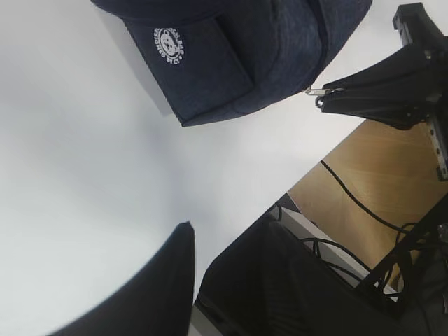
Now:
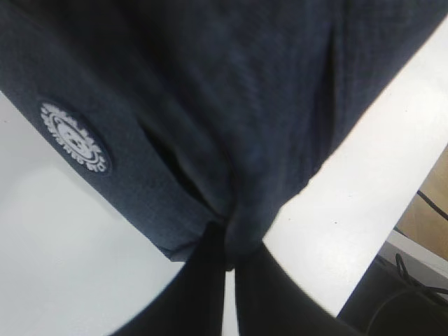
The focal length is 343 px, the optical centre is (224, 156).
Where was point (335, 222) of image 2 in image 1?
[277, 154]
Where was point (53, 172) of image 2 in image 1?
[117, 68]
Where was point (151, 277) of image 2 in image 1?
[159, 151]
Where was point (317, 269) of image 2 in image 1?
[259, 180]
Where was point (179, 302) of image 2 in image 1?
on the gripper
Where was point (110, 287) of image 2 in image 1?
[133, 149]
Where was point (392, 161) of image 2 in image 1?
[319, 127]
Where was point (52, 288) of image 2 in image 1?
[99, 138]
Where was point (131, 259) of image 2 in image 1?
[150, 136]
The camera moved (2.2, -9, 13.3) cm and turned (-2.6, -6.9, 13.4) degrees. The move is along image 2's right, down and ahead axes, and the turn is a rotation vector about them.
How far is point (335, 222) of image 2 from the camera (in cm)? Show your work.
Same point in image 1: (277, 154)
Lens distortion: small
Without the rotation = (277, 154) rotated by (2.6, 6.9, -13.4) degrees = (316, 121)
Disparity in y = 121 − 222 = -101 px
Pixels from centre = 121 − 156 = -35 px
Depth = (focal length × move down − pixels from centre × move ahead) ÷ disparity = (343 × (-9) − (-35) × 13.3) ÷ (-101) = (-3087 − (-465.5)) ÷ (-101) = -2621.5 ÷ (-101) = 26.0 cm
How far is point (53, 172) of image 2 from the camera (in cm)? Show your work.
Same point in image 1: (117, 68)
Lens distortion: small
Without the rotation = (117, 68) rotated by (2.6, 6.9, -13.4) degrees = (141, 77)
Disparity in y = 77 − 172 = -95 px
Pixels from centre = 77 − 156 = -79 px
Depth = (focal length × move down − pixels from centre × move ahead) ÷ disparity = (343 × (-9) − (-79) × 13.3) ÷ (-95) = (-3087 − (-1050.7)) ÷ (-95) = -2036.3 ÷ (-95) = 21.4 cm
